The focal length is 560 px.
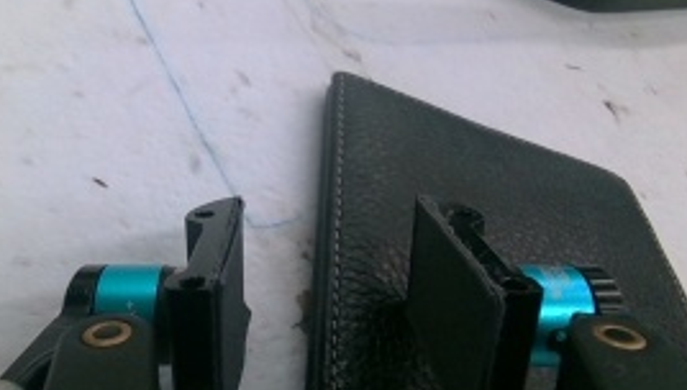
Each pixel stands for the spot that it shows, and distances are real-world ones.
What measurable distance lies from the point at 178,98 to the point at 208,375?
0.082 m

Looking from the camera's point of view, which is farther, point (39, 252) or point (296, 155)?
point (296, 155)

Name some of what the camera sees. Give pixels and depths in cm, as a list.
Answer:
- wallet (506, 173): 16.4 cm

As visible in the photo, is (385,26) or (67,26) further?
(385,26)

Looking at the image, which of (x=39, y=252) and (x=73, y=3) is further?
(x=73, y=3)

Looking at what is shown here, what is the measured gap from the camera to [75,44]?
0.424 ft

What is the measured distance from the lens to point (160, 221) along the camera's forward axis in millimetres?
112

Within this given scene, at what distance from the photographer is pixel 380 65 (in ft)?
0.588

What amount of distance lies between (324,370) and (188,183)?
0.053m

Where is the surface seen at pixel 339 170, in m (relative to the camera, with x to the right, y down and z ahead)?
(-0.001, -0.005, 0.128)

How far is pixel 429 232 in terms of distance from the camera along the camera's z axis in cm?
9.8

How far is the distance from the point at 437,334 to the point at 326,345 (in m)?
0.019

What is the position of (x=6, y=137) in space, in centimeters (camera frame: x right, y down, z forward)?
(-6.9, -1.2, 10.8)

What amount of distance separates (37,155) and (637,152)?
0.204 metres

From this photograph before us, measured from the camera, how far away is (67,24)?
132 mm

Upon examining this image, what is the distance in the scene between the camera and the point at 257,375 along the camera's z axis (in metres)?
0.103

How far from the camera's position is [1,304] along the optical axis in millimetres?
89

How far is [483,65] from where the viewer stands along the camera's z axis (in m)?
0.207
